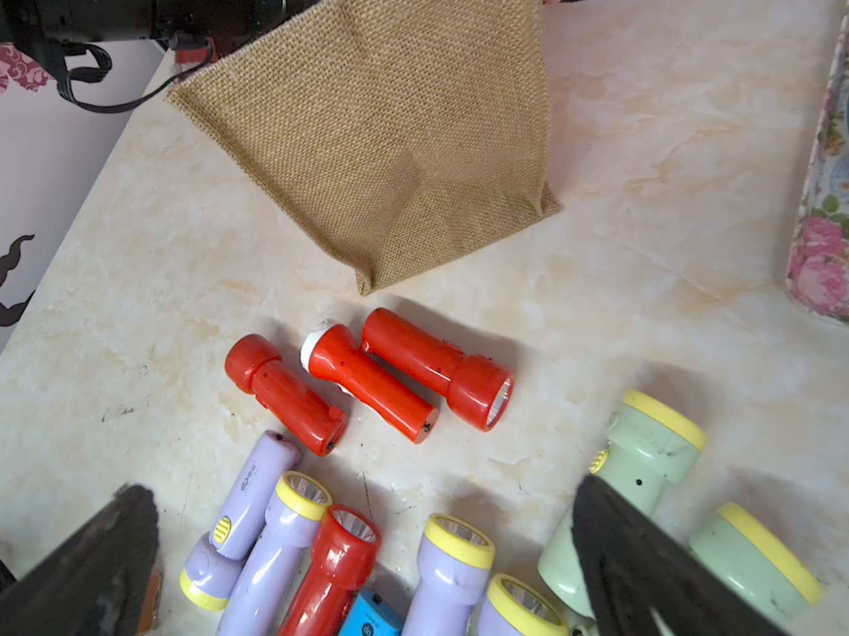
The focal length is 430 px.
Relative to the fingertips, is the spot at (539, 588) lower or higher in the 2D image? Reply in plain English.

In the 2D image, the spot at (539, 588) appears lower than the fingertips.

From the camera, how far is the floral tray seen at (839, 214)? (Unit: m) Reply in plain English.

Looks like 0.285 m.

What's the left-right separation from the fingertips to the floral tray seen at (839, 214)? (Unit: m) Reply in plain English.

About 0.316 m right, I think.

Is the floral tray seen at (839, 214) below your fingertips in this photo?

No.

